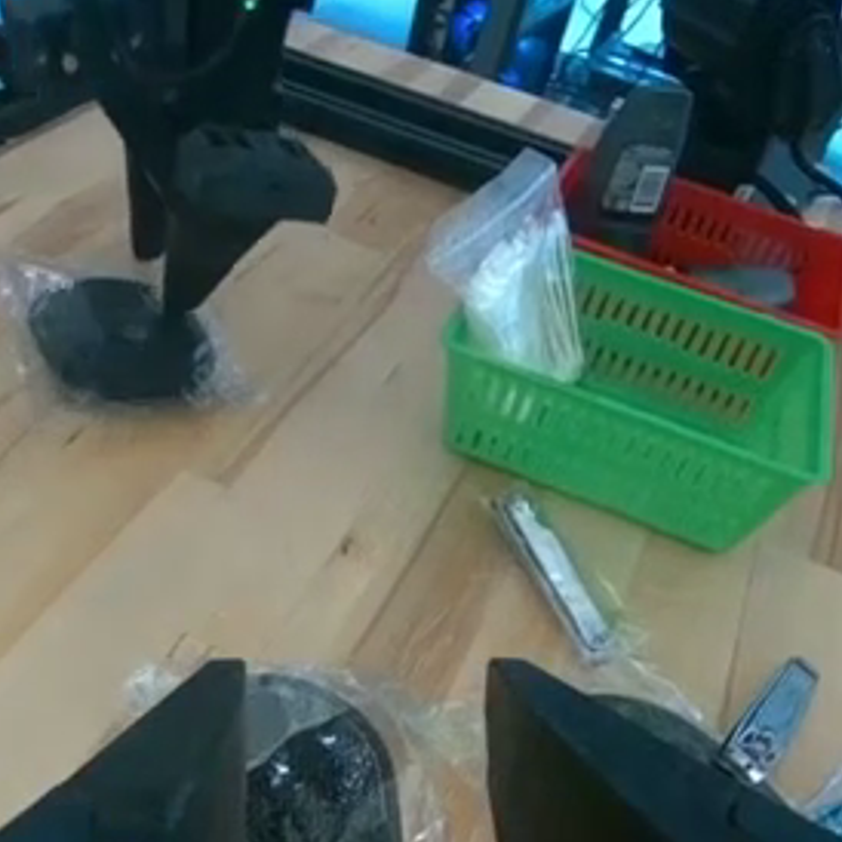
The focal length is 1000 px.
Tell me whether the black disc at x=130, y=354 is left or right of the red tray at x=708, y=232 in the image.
left
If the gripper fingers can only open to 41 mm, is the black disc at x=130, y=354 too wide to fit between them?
Yes.
